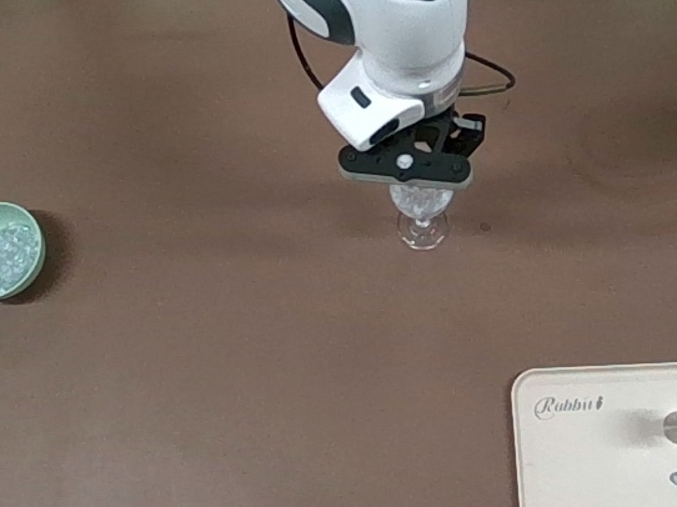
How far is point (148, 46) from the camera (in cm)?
124.1
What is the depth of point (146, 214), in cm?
114.8
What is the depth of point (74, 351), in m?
1.082
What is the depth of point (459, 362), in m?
1.065
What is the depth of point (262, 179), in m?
1.164
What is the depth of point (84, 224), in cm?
114.6
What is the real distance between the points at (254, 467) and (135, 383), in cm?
19.1
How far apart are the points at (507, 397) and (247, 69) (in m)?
0.606
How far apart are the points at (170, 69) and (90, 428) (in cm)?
52.5
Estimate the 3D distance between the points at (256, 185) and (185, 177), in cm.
10.3
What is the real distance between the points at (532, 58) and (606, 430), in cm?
54.2
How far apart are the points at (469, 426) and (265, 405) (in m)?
0.261
